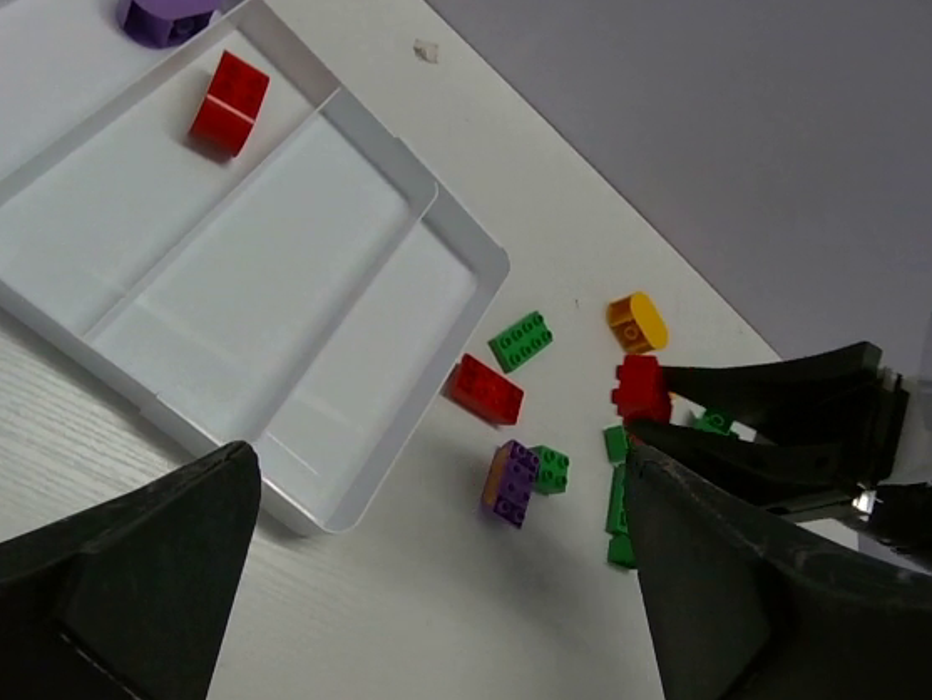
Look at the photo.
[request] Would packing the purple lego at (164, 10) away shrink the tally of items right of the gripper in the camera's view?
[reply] No
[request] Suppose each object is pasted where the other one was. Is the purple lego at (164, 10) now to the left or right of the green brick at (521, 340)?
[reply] Right
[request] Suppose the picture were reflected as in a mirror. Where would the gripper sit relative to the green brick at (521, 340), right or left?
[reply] Right
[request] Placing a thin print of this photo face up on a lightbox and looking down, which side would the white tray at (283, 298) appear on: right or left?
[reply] Left
